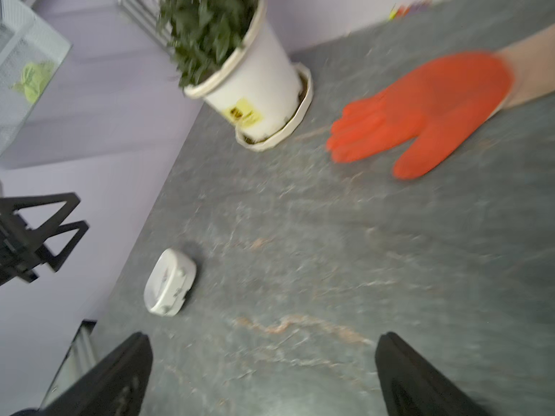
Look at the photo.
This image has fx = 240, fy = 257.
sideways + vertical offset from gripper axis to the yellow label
0.034 m left; 0.045 m up
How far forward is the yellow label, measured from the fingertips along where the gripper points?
0.340 m
